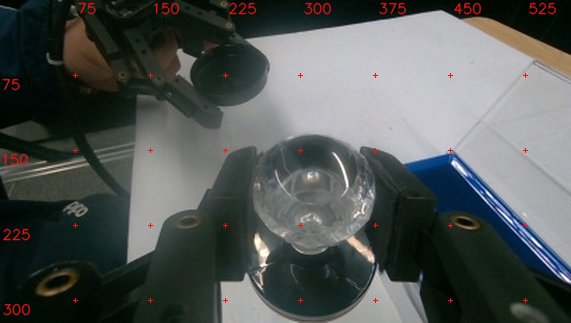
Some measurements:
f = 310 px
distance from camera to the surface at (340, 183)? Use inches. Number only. 3.2
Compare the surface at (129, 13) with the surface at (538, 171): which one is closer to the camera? surface at (129, 13)
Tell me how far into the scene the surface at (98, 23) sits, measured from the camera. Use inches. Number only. 7.9
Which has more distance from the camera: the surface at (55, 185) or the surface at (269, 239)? surface at (55, 185)
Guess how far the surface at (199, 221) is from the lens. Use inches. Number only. 2.8
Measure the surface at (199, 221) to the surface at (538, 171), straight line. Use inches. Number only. 11.9
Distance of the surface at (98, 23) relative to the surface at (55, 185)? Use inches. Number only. 47.0
